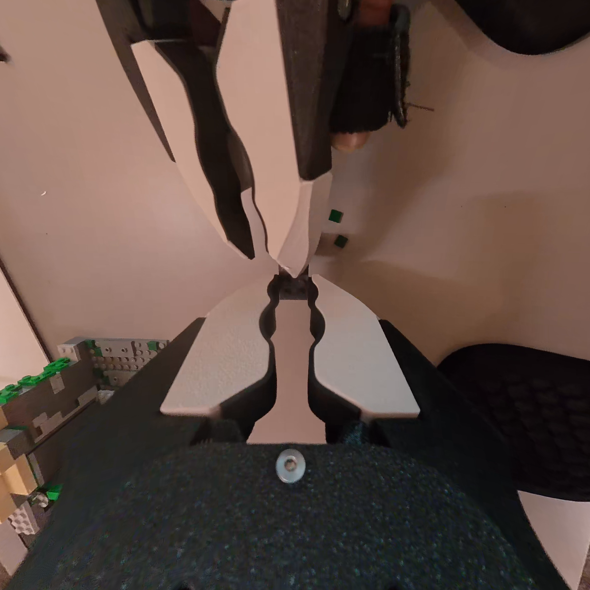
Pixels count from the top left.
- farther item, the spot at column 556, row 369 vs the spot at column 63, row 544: spot at column 556, row 369
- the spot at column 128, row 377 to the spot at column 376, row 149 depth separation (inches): 2.7
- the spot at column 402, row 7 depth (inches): 2.6
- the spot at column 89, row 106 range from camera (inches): 7.1
